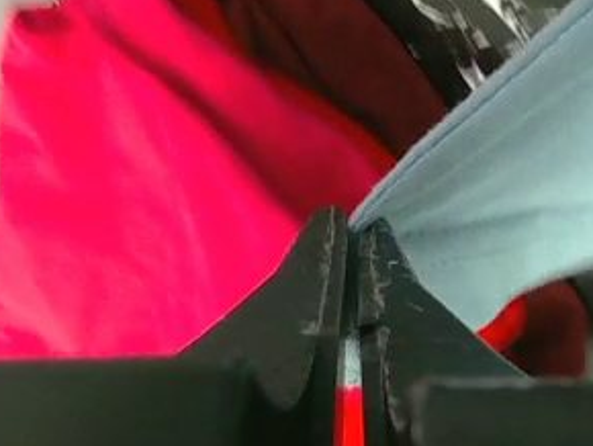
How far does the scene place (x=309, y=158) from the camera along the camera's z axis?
0.840ft

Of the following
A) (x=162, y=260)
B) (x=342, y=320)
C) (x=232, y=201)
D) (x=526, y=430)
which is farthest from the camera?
(x=162, y=260)

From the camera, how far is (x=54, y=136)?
0.298 metres

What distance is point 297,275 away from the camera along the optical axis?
111 millimetres

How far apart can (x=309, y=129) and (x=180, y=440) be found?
231 mm

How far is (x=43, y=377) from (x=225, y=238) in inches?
8.44

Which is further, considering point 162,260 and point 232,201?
point 162,260

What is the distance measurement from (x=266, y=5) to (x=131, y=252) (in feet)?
0.344

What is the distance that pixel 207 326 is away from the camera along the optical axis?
0.894 ft

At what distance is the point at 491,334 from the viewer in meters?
0.249

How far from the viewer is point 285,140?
0.258 meters

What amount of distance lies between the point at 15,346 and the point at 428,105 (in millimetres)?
214

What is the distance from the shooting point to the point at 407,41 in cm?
29.4

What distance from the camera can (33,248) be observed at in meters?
0.331

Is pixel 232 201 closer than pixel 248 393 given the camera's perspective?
No

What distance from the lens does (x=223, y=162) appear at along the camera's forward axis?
24.8 centimetres

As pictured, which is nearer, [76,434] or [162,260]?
[76,434]

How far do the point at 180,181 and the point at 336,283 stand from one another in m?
0.162

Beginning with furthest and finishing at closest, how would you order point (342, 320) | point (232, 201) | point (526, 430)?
point (232, 201) > point (342, 320) > point (526, 430)

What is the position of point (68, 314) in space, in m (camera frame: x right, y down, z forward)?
(-0.092, 0.036, 0.338)

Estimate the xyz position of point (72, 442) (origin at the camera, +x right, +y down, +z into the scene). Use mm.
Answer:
(-9, 9, 34)

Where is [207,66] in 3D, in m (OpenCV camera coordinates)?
(-0.030, -0.053, 0.267)
